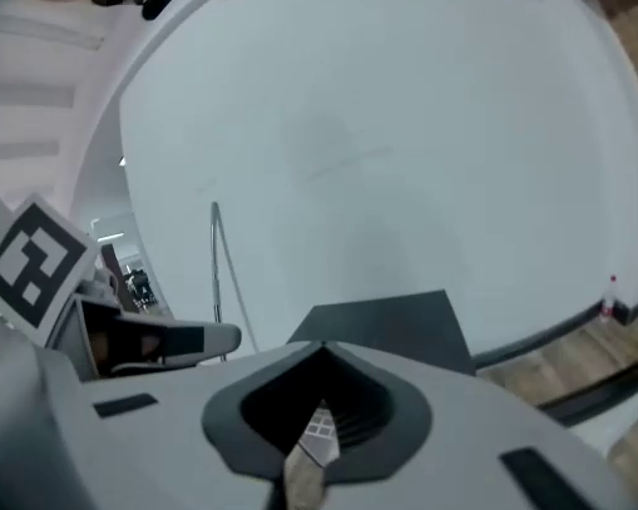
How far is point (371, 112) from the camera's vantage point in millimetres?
449

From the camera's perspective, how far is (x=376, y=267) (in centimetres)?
57.3

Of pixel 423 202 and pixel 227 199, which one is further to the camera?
pixel 227 199

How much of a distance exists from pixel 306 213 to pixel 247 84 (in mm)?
535

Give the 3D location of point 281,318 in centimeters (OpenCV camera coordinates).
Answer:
(-15.2, 25.9, 74.3)

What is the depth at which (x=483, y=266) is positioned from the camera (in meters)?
0.47

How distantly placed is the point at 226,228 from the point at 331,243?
426 millimetres

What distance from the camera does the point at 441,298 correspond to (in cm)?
43.0

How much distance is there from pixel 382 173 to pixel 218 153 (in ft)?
1.98

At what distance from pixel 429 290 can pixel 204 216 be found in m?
0.89

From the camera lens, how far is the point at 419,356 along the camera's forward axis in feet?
0.99

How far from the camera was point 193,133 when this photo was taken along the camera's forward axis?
631 mm

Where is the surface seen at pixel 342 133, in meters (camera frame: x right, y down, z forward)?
(0.068, -0.356, 0.491)

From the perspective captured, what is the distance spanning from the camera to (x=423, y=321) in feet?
1.27

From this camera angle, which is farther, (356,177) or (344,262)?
(344,262)

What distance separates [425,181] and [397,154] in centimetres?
10.8

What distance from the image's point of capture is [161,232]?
84.7 centimetres

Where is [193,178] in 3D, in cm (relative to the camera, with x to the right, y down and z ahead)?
(-53.7, -32.0, 69.0)

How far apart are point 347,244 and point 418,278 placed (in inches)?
9.61

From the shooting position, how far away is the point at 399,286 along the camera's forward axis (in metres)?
0.57

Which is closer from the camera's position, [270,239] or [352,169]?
[352,169]
